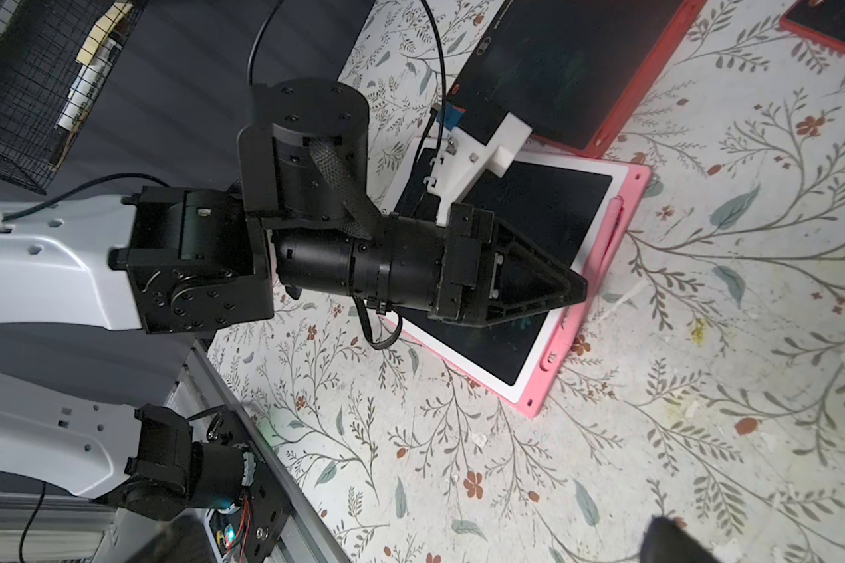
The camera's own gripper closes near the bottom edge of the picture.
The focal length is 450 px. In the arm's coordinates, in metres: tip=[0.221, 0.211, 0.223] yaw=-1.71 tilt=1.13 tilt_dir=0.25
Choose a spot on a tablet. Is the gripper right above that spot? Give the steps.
Tablet: at (554, 197)
Going straight down, the gripper lands at: (679, 558)
Offset right in the picture ~ -0.029 m
Offset up in the picture ~ 0.238 m
Picture right, in the arm's axes = (cos(yaw), sin(yaw)) = (cos(-1.71), sin(-1.71)) = (-0.139, -0.990)
Picture up, in the arm's axes = (-sin(yaw), cos(yaw)) = (0.990, -0.139)
Move = offset right * picture right + offset up * picture up = -0.029 * (-0.139, -0.990) + 0.238 * (0.990, -0.139) = (0.240, -0.004) m
Target = tip + move = (0.221, 0.211) + (0.240, -0.004) = (0.461, 0.207) m
Length of the move = sqrt(0.240**2 + (-0.004)**2) = 0.240 m
Lined up (within 0.02 m)? 0.240 >= 0.02, so no
